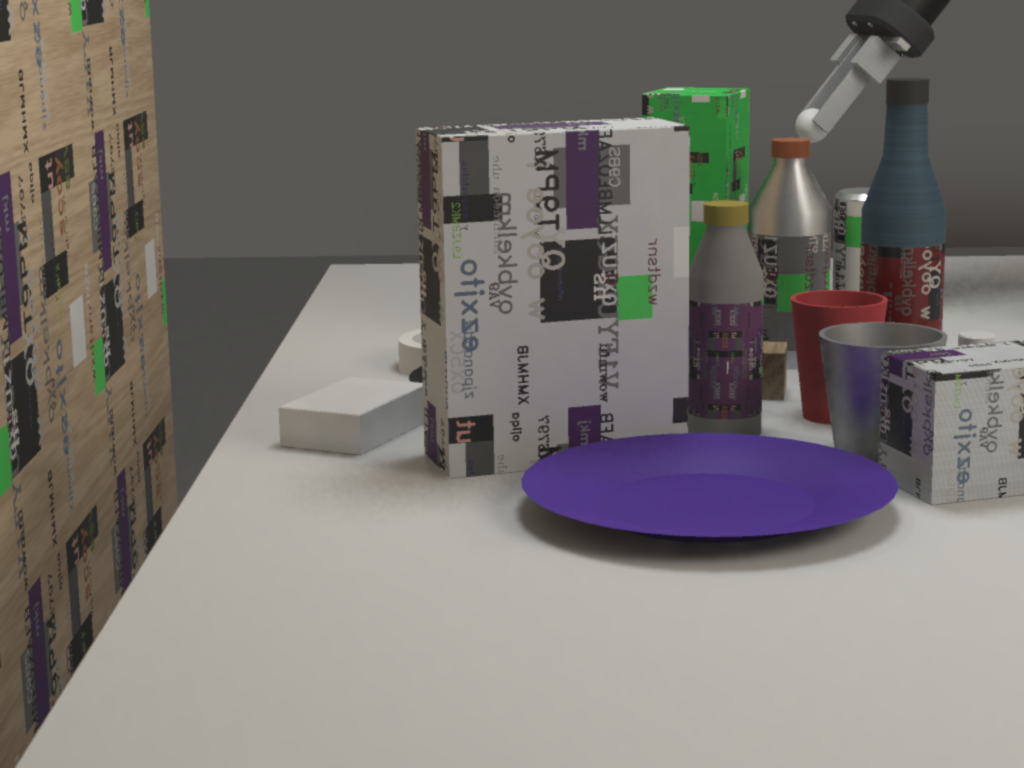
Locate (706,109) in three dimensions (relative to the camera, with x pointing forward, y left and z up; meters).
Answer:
(1.510, -0.153, 0.216)

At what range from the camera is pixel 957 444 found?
3.724 ft

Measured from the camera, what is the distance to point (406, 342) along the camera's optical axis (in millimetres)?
1508

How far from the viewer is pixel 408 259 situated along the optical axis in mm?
5811

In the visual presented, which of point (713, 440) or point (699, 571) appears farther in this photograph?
point (713, 440)

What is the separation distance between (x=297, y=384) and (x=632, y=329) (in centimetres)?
35.1

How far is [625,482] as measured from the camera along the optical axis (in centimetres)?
118.3

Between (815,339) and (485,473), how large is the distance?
0.261 m

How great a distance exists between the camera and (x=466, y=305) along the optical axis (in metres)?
1.190

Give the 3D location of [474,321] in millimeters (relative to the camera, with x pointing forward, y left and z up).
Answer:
(1194, 23, 39)

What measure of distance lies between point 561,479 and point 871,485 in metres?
0.185

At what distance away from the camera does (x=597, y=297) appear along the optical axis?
1.215m

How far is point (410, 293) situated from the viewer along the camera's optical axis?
1.851m

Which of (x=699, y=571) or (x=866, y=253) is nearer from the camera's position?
(x=699, y=571)

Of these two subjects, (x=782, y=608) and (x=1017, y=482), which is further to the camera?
(x=1017, y=482)

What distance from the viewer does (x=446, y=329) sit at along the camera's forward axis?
1.190 m

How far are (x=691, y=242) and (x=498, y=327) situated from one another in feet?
1.246
